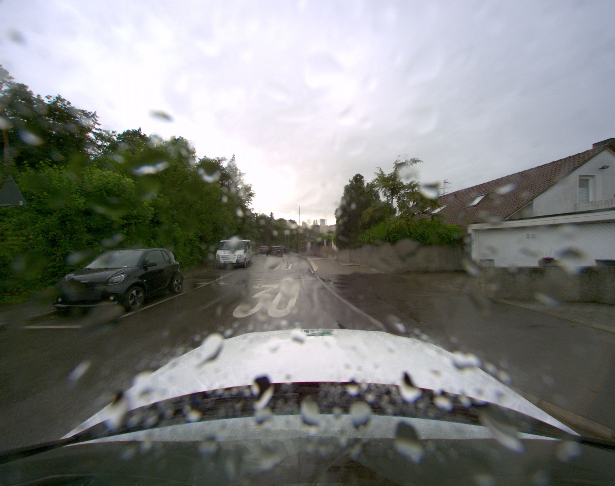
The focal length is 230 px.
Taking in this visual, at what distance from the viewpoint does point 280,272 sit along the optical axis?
1237 centimetres

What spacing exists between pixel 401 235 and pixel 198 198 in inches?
631

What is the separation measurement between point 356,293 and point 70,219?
12932 millimetres

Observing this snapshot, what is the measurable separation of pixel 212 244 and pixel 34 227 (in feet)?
47.9

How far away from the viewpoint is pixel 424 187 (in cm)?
1075

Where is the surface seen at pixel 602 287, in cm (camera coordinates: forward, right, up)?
(612, 772, -120)

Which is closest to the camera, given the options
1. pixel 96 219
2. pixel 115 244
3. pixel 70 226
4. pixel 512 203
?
pixel 70 226

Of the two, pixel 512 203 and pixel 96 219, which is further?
pixel 512 203

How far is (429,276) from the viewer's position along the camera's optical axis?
9766 mm

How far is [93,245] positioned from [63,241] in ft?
3.14

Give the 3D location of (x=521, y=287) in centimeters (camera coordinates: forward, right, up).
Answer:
(616, 562, -121)

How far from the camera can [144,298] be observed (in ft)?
19.8

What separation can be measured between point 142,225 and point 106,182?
2.21 meters

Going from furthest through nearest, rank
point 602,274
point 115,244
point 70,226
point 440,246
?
point 440,246, point 115,244, point 70,226, point 602,274

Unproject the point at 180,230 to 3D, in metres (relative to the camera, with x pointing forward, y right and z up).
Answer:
(13.96, -7.98, 0.66)

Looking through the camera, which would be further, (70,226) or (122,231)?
(122,231)

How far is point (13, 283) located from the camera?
630 centimetres

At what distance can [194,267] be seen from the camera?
50.9ft

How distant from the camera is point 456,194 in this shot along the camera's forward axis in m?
21.1

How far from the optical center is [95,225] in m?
8.52

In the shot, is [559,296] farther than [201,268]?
No

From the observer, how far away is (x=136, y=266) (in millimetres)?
6105

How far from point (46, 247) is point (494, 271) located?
13222mm
